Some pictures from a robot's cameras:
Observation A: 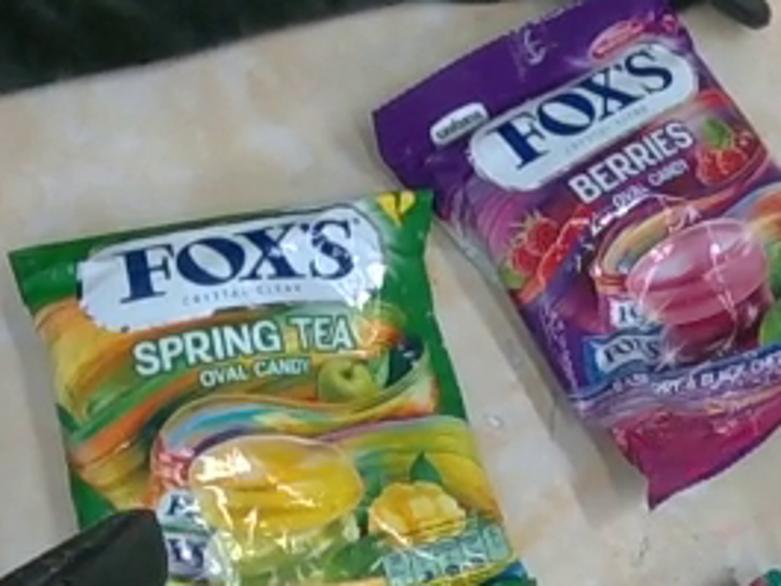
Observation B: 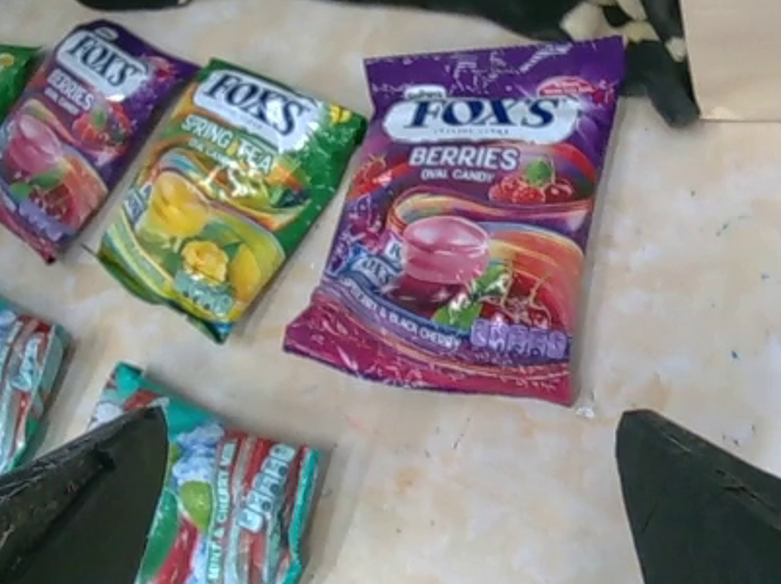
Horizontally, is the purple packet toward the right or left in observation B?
left
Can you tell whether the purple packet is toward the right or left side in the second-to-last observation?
right
